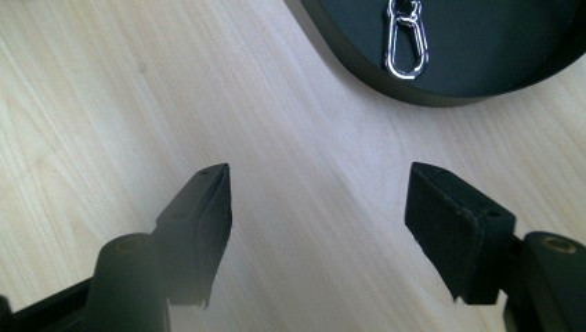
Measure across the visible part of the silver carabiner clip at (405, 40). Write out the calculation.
Physical size: about 2.1 cm
Edge pixels: (387, 40), (424, 40)
Size in pixels = 424 - 387 = 37 px
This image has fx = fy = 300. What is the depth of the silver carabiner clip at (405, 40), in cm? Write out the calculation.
Depth = focal length * physical size / size in pixels = 300 * 2.1 / 37 = 17.0 cm
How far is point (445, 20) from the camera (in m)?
0.168
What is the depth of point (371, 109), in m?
0.171
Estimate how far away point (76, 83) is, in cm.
17.5
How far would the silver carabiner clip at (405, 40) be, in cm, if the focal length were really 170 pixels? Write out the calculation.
Depth = focal length * physical size / size in pixels = 170 * 2.1 / 37 = 9.6 cm
